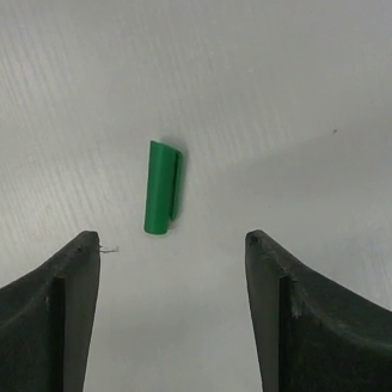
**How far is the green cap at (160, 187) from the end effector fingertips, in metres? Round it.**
0.06 metres.

